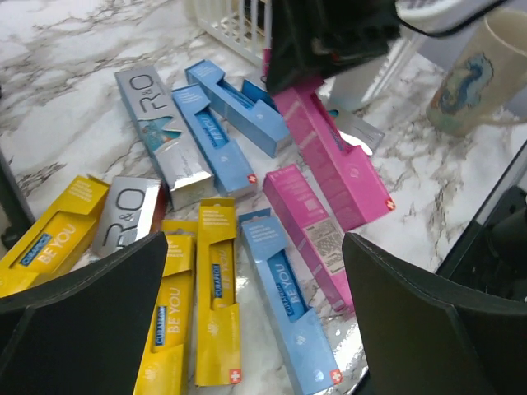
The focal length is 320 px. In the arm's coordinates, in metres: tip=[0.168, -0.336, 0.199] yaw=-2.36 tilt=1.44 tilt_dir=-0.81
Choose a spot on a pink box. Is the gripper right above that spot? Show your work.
Pink box: pixel (317, 234)
Spot straight below the gripper: (239, 315)
Offset right in the picture ≈ 0.075 m
Offset up in the picture ≈ 0.080 m
Picture right, in the arm's axes = (cos(yaw), sin(yaw)) = (cos(-2.36), sin(-2.36)) = (-0.710, -0.704)
Picture up, in the arm's axes = (-sin(yaw), cos(yaw)) = (0.704, -0.710)
Move = offset right × picture right + offset up × picture up = 0.075 × (-0.710, -0.704) + 0.080 × (0.704, -0.710) = (0.003, -0.110) m
Target = tip + move = (0.168, -0.336) + (0.003, -0.110) = (0.171, -0.446) m
Length of the move = √(0.003² + (-0.110)²) = 0.110 m
Lined up (within 0.02 m)? 0.110 ≥ 0.02, so no
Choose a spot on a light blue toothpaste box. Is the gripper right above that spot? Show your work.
Light blue toothpaste box: pixel (236, 180)
Spot straight below the gripper: (239, 315)
Offset right in the picture ≈ -0.008 m
Offset up in the picture ≈ 0.138 m
Picture right, in the arm's axes = (cos(yaw), sin(yaw)) = (cos(-2.36), sin(-2.36)) = (-0.710, -0.704)
Picture up, in the arm's axes = (-sin(yaw), cos(yaw)) = (0.704, -0.710)
Move = offset right × picture right + offset up × picture up = -0.008 × (-0.710, -0.704) + 0.138 × (0.704, -0.710) = (0.103, -0.092) m
Target = tip + move = (0.168, -0.336) + (0.103, -0.092) = (0.271, -0.428) m
Length of the move = √(0.103² + (-0.092)²) = 0.138 m
Lined up (within 0.02 m)? 0.138 ≥ 0.02, so no
